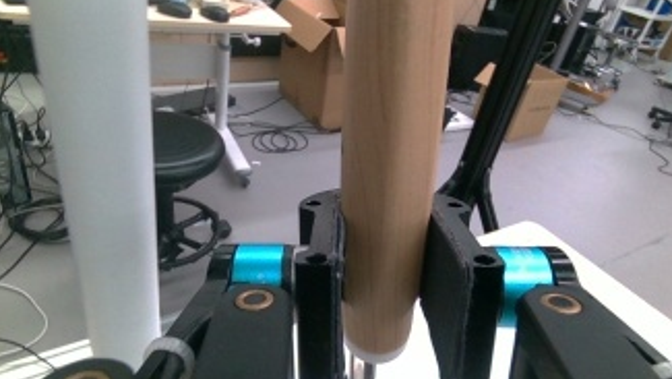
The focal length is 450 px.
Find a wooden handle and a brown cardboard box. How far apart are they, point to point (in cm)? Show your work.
Wooden handle: pixel (400, 17), depth ≈ 7.9 cm
Brown cardboard box: pixel (311, 59), depth ≈ 222.0 cm
Difference across the image ≈ 71.4 cm
Depth difference = 222.0 - 7.9 = 214.1 cm
Total distance = sqrt(difference across the image^2 + depth difference^2) = sqrt(71.4^2 + 214.1^2) = 225.7 cm
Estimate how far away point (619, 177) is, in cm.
262.1
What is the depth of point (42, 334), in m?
1.134
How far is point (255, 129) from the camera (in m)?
2.209
